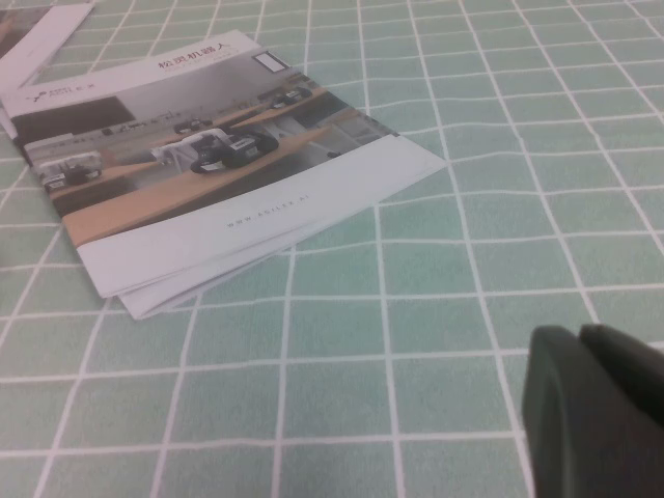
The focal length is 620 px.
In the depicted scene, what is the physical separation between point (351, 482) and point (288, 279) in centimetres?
12.0

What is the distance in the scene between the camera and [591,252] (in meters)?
0.327

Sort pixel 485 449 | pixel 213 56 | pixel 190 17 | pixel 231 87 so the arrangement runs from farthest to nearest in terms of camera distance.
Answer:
pixel 190 17, pixel 213 56, pixel 231 87, pixel 485 449

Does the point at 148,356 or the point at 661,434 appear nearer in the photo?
the point at 661,434

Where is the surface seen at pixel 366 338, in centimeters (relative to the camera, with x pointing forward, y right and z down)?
(29.4, 2.0, 3.9)

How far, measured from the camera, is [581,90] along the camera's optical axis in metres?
0.457

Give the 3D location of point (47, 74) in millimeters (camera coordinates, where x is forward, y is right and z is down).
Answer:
(564, -246, -162)

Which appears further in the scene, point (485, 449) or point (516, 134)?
point (516, 134)

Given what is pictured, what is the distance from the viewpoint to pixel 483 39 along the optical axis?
1.762 ft

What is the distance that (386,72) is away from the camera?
0.505 metres

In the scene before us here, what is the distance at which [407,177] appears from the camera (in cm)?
38.7

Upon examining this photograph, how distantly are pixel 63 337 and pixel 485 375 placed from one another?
203 millimetres

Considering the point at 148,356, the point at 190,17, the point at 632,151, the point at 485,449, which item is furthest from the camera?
the point at 190,17

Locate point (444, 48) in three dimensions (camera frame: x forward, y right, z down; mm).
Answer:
(530, 102, -175)

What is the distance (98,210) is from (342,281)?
161 mm

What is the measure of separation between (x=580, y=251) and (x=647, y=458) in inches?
11.04

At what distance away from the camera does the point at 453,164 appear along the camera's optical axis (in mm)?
397

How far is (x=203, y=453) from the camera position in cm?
25.6

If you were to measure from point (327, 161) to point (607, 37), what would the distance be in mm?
284

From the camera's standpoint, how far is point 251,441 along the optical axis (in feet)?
0.847

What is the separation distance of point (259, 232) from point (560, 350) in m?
0.268

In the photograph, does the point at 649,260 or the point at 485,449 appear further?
the point at 649,260

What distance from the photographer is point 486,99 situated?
18.05 inches
